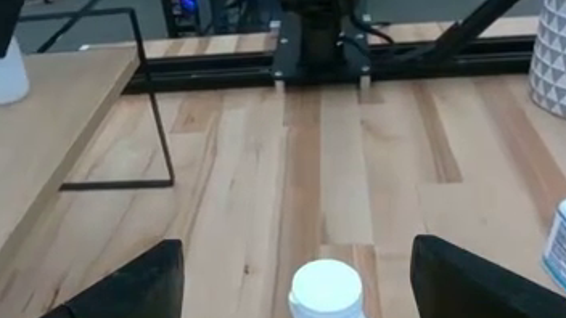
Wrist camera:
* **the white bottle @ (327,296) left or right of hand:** Right
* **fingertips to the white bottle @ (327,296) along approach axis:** 15 cm
